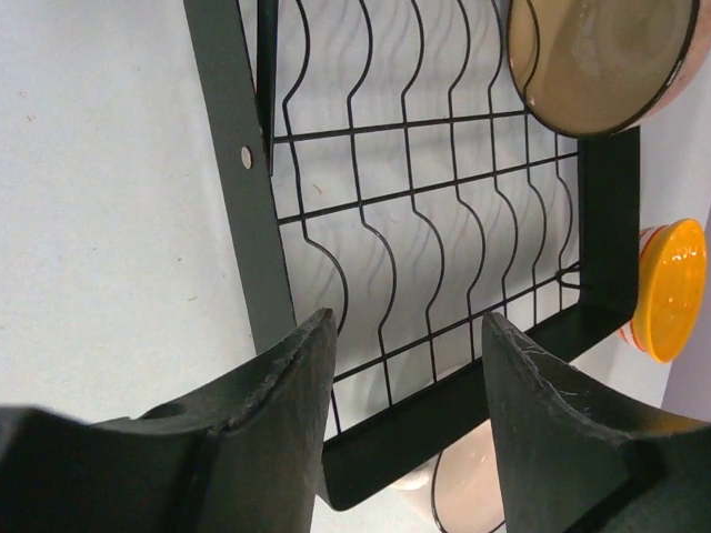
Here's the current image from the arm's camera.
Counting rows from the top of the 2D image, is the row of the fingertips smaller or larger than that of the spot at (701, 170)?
Larger.
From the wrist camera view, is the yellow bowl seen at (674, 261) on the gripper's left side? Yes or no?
No.
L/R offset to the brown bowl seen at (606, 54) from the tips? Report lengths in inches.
Right 4.7 inches.
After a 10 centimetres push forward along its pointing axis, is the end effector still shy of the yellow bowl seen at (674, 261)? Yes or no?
Yes.
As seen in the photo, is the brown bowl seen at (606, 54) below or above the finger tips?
Above.
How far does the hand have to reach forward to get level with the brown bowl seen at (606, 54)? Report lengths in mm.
201 millimetres.
